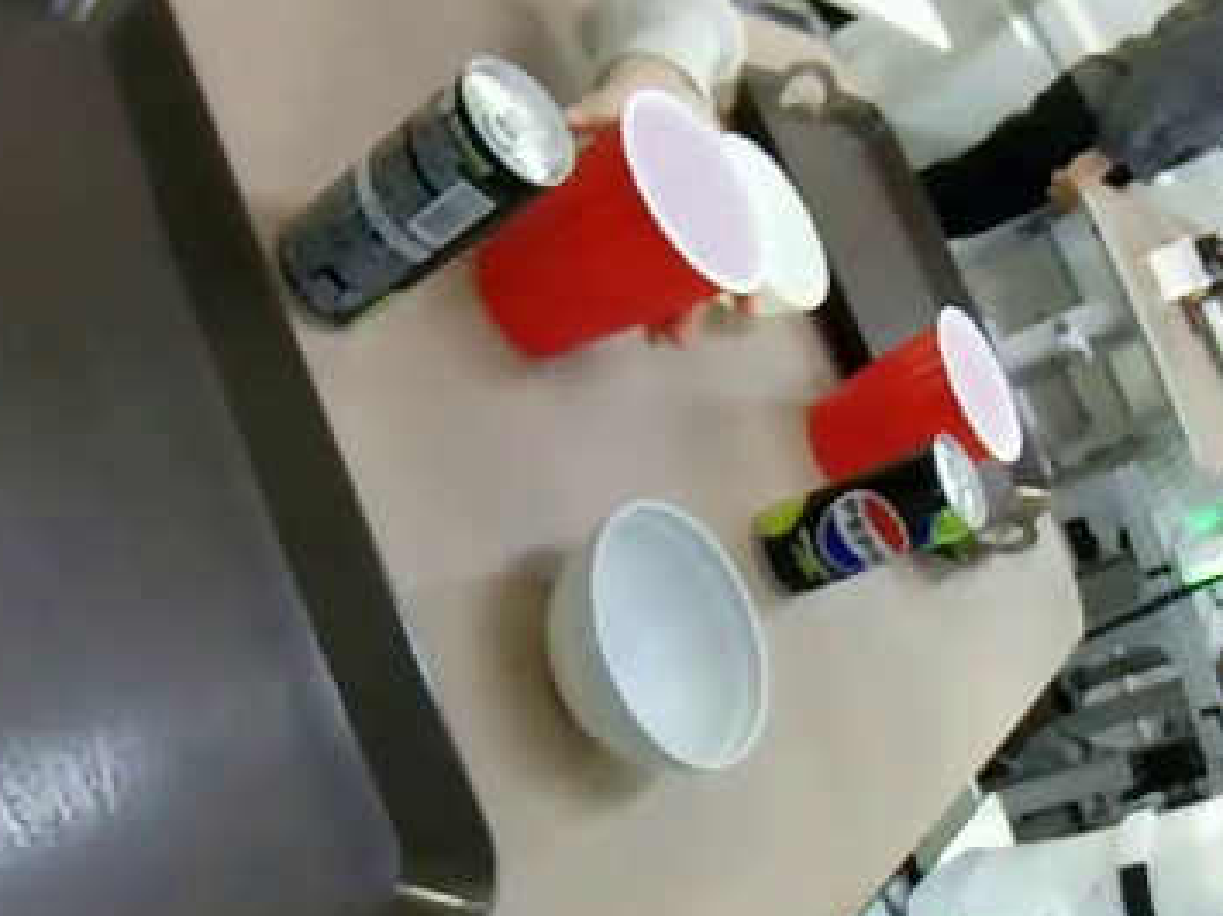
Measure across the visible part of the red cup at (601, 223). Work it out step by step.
Real span ≈ 13.0 cm
Edge pixels: (478, 267), (738, 176)
Span in the image = √((738 - 478)² + (267 - 176)²) = 275 px
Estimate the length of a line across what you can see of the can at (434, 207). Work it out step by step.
Real span ≈ 4.9 cm
Edge pixels: (380, 144), (468, 246)
Span in the image = √((468 - 380)² + (246 - 144)²) = 135 px
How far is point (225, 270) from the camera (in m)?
0.42
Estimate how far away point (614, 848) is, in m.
0.54
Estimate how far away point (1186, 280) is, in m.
2.45
